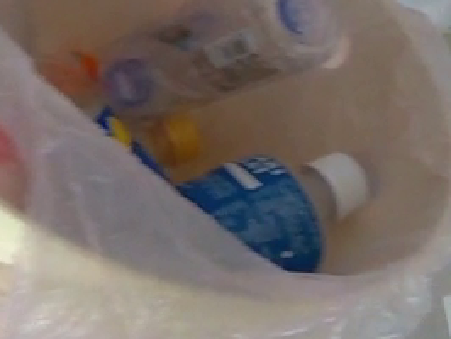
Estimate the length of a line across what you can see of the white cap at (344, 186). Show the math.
True span ≈ 3.0 cm
Endpoints: (326, 154), (358, 208)
Span in the image = √((358 − 326)² + (208 − 154)²) = 63 px
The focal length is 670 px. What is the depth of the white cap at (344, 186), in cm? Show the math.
Depth = focal length × true span ÷ span in the image = 670 × 3.0 ÷ 63 = 31.9 cm
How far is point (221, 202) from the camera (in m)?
0.280
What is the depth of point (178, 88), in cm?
36.4
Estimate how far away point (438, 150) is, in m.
0.287
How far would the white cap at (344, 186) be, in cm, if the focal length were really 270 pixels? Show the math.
Depth = focal length × true span ÷ span in the image = 270 × 3.0 ÷ 63 = 12.9 cm
